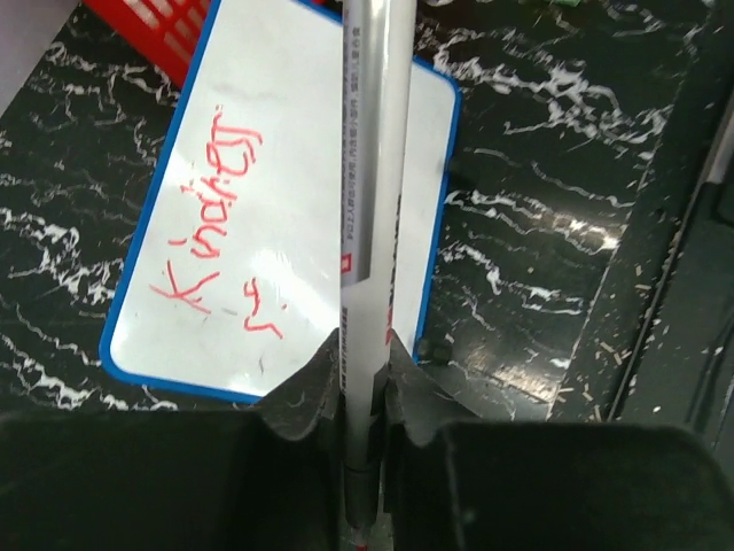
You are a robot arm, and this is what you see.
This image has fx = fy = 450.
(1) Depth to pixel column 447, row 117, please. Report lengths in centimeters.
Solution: 39.0
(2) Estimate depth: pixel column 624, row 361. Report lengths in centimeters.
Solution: 33.7
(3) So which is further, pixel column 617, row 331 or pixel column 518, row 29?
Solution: pixel column 518, row 29
